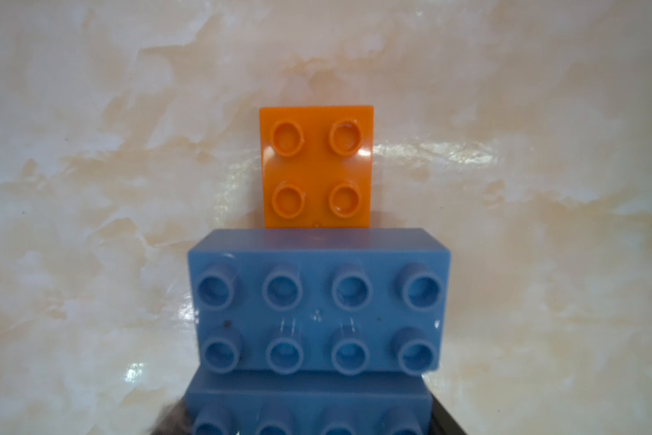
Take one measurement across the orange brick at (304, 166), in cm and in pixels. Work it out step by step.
Real size: about 3.1 cm
Edges: (261, 167), (371, 166)
Apparent size = sqrt((371 - 261)^2 + (167 - 166)^2) = 110 px
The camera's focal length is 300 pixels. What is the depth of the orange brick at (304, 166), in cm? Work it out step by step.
Distance from the camera = focal length * real size / apparent size = 300 * 3.1 / 110 = 8.5 cm
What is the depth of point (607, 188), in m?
0.105
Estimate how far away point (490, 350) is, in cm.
12.1
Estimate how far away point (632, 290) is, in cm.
11.4
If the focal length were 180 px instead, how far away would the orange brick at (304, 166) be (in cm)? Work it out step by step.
Distance from the camera = focal length * real size / apparent size = 180 * 3.1 / 110 = 5.1 cm
